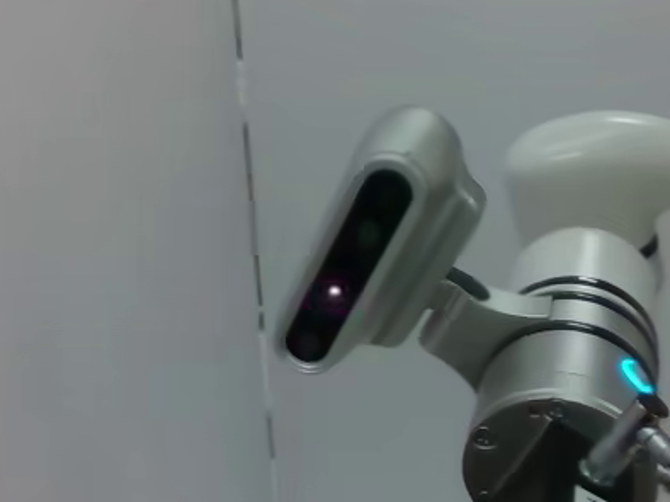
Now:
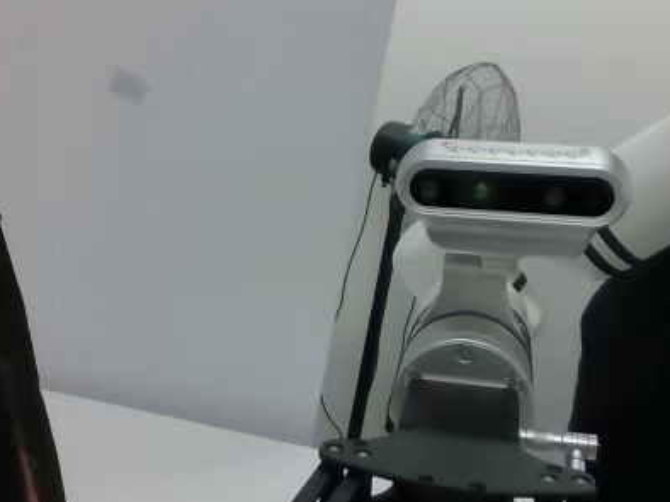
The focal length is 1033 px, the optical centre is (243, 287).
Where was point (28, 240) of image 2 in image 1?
out of view
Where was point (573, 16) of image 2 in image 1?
out of view
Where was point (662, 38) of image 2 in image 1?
out of view
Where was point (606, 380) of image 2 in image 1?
out of view
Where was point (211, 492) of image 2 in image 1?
out of view
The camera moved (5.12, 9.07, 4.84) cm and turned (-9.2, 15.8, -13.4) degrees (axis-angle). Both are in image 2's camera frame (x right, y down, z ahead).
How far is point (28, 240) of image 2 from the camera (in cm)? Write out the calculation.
In image 1: out of view, so can't triangulate
Depth ≈ 90.5 cm
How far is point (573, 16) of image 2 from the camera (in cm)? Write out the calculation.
In image 1: out of view, so can't triangulate
Depth ≈ 249.1 cm
